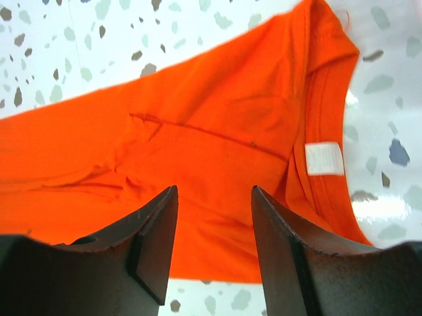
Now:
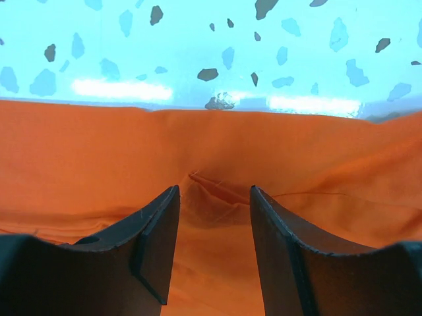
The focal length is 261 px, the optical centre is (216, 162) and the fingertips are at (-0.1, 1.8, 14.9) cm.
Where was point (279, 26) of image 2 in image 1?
[168, 10]
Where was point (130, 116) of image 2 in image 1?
[97, 96]
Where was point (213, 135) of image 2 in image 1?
[144, 91]
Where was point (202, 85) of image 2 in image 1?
[135, 64]
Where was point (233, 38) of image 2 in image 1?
[145, 28]
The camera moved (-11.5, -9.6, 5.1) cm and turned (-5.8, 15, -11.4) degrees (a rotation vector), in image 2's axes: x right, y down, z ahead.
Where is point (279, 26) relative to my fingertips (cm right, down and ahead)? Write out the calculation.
Same point in image 1: (168, 10)
Lens distortion: small
With the camera's turn undone = (168, 10) rotated by (5.8, -15, 11.4) degrees = (126, -56)
Disparity in x = 126 − 279 = -153 px
Pixels from centre = 126 − 216 = -90 px
Depth = (focal length × move right − pixels from centre × move ahead) ÷ disparity = (261 × (-11.5) − (-90) × 5.1) ÷ (-153) = (-3001.5 − (-459)) ÷ (-153) = -2542.5 ÷ (-153) = 16.6 cm
Right of the camera ≈ 4.1 cm
Down from the camera ≈ -8.8 cm
Offset = (right, down, depth) − fingertips = (4.1, -8.8, 16.6) − (-0.1, 1.8, 14.9) = (4.2, -10.6, 1.7) cm
Is that point where the fingertips would close? no
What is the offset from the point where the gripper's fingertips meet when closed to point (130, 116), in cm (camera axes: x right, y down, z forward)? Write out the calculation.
Same point in image 1: (97, 96)
Lens distortion: small
With the camera's turn undone = (97, 96) rotated by (5.8, -15, 11.4) degrees = (17, 17)
Disparity in x = 17 − 130 = -113 px
Pixels from centre = 17 − 216 = -199 px
Depth = (focal length × move right − pixels from centre × move ahead) ÷ disparity = (261 × (-11.5) − (-199) × 5.1) ÷ (-113) = (-3001.5 − (-1014.9)) ÷ (-113) = -1986.6 ÷ (-113) = 17.6 cm
Right of the camera = (x − centre x) × depth ÷ focal length = (130 − 216) × 17.6 ÷ 261 = -5.8 cm
Down from the camera = (y − centre y) × depth ÷ focal length = (116 − 162) × 17.6 ÷ 261 = -3.1 cm
Offset = (right, down, depth) − fingertips = (-5.8, -3.1, 17.6) − (-0.1, 1.8, 14.9) = (-5.7, -4.9, 2.7) cm
Is that point where the fingertips would close? no
